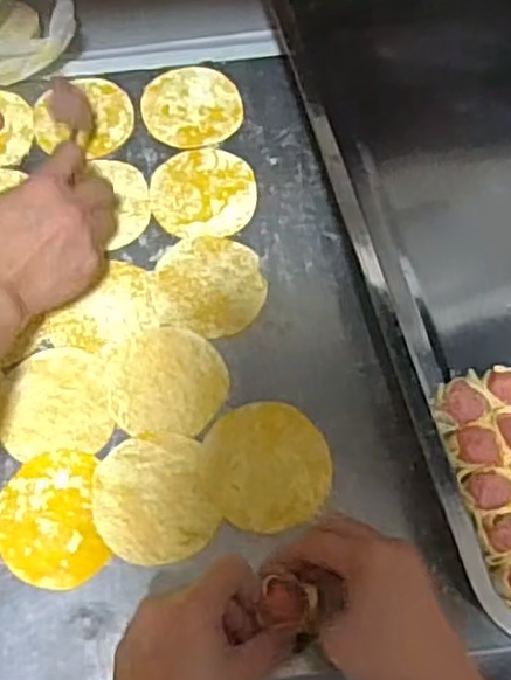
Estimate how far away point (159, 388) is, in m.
0.553
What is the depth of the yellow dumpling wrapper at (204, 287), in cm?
59.2
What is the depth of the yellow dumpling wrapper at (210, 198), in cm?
63.5
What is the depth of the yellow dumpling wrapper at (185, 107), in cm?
67.7
